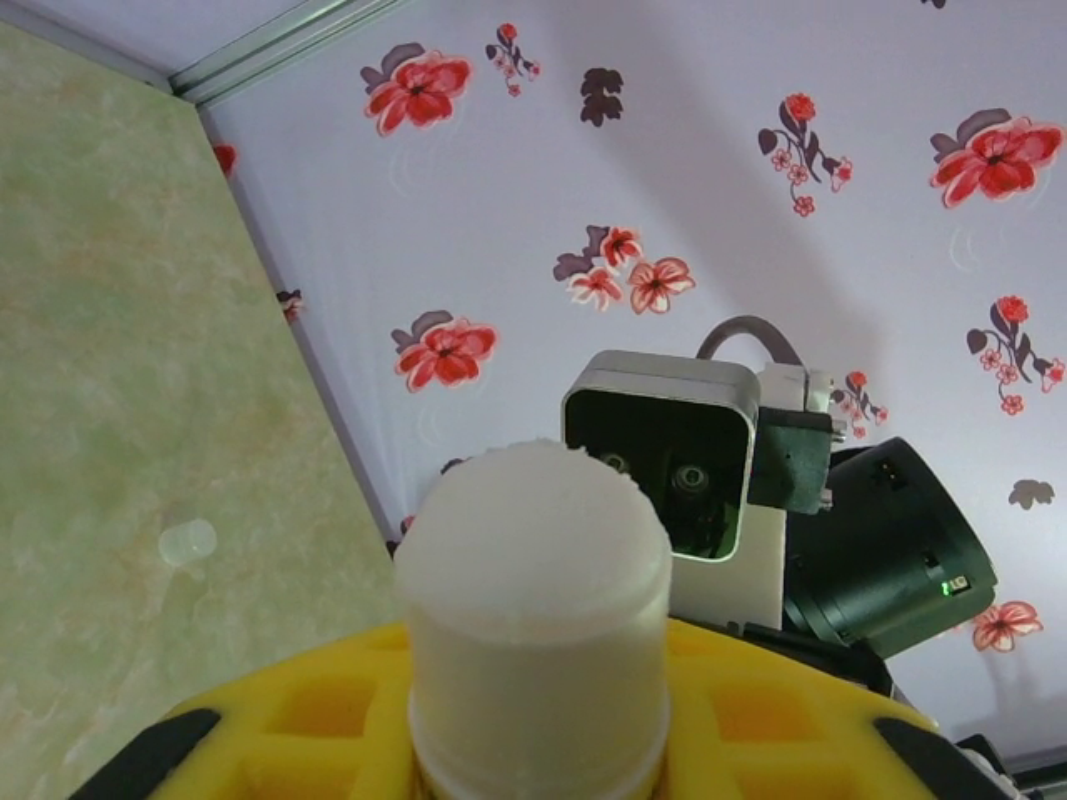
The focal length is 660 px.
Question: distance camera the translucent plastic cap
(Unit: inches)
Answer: 1.9

